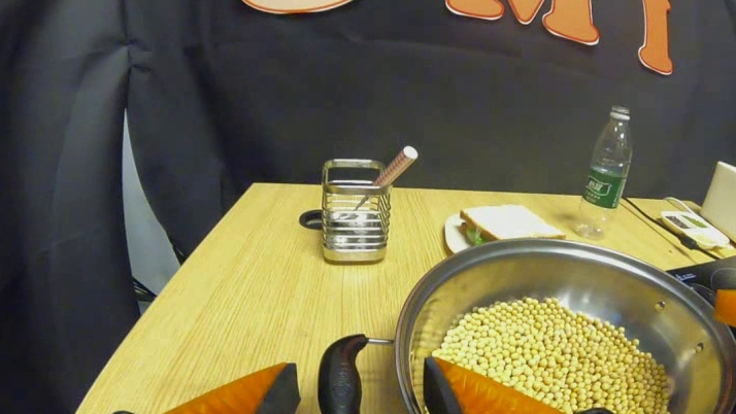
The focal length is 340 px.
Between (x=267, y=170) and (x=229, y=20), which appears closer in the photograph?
(x=229, y=20)

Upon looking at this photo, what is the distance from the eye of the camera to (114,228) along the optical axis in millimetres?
502

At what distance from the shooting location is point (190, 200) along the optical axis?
26.67 inches

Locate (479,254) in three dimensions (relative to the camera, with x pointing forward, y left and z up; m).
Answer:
(0.252, -0.090, -0.044)

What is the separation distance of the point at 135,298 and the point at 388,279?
1.926 feet

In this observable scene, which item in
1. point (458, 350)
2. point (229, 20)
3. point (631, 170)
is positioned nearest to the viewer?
point (458, 350)

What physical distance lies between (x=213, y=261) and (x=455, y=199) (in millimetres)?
400

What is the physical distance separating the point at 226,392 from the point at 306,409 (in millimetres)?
105

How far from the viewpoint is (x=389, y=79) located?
0.58 meters

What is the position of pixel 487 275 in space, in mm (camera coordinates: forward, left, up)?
(257, -100, -65)

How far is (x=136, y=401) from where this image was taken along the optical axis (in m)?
0.15

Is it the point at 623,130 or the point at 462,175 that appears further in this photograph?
the point at 462,175

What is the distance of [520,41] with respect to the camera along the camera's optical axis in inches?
20.19

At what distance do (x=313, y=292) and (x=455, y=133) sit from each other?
1.554ft

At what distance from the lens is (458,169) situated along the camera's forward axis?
667 mm

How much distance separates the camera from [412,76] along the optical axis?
1.877 feet

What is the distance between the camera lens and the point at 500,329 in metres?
0.24

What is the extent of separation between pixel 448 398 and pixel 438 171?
23.66 inches

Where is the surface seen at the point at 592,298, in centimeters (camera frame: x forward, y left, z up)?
(25.1, -21.5, -9.9)

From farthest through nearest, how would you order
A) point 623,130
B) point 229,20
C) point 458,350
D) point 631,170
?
point 631,170
point 229,20
point 623,130
point 458,350

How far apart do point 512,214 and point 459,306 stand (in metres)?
0.23

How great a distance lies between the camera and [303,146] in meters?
0.66

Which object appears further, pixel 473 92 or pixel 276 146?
pixel 276 146
